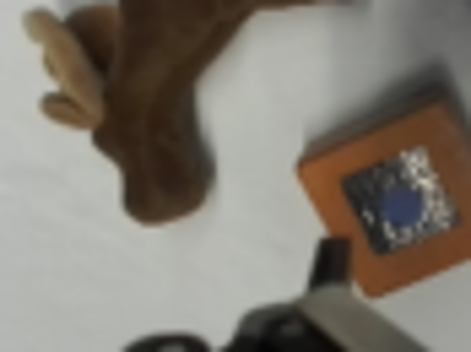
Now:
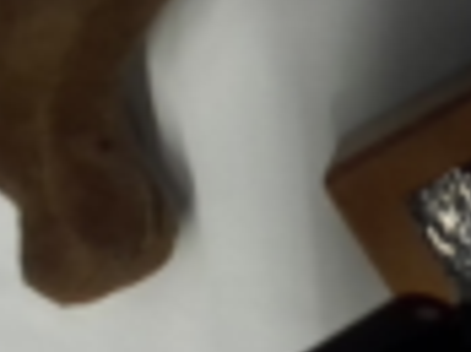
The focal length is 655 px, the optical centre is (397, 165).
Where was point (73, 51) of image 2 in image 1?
[163, 87]
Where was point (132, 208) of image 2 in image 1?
[186, 174]
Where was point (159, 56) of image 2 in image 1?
[204, 90]
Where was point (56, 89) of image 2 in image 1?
[152, 106]
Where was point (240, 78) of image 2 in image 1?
[251, 102]
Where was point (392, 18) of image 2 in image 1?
[342, 76]
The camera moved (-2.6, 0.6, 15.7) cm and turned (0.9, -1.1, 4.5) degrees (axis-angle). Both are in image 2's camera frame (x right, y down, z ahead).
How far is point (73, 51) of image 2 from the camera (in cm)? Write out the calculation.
Same point in image 1: (163, 87)
Lens distortion: small
Corrected for the turn = (163, 87) rotated by (-0.9, 1.1, -4.5) degrees = (172, 116)
Parallax in x = 172 - 73 = 99 px
Pixels from centre = 172 - 397 = -225 px
Depth = (focal length * move right - pixels from centre * move ahead) / parallax = (655 * (-2.6) - (-225) * 15.7) / 99 = (-1703 - (-3532.5)) / 99 = 1829.5 / 99 = 18.5 cm
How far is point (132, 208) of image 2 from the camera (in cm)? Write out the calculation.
Same point in image 1: (186, 174)
Lens distortion: small
Corrected for the turn = (186, 174) rotated by (-0.9, 1.1, -4.5) degrees = (201, 200)
Parallax in x = 201 - 132 = 69 px
Pixels from centre = 201 - 397 = -196 px
Depth = (focal length * move right - pixels from centre * move ahead) / parallax = (655 * (-2.6) - (-196) * 15.7) / 69 = (-1703 - (-3077.2)) / 69 = 1374.2 / 69 = 19.9 cm
